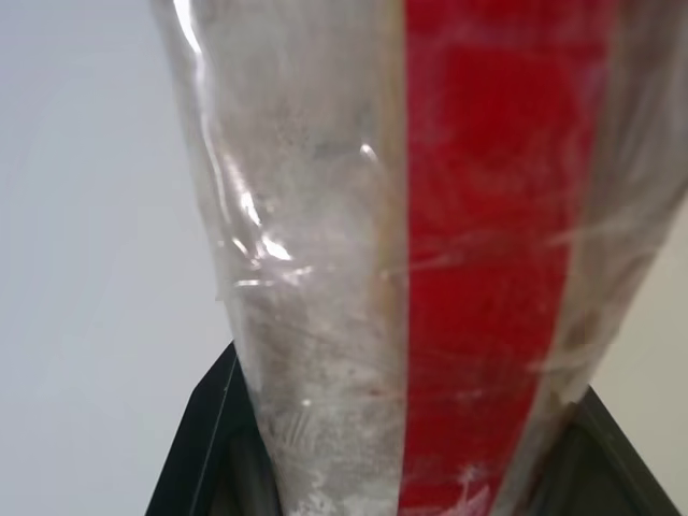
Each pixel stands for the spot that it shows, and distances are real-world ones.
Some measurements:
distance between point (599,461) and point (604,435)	4mm
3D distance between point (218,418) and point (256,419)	6mm
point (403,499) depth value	66mm
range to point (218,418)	65mm
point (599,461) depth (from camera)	66mm
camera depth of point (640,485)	62mm
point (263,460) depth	67mm
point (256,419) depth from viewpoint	66mm
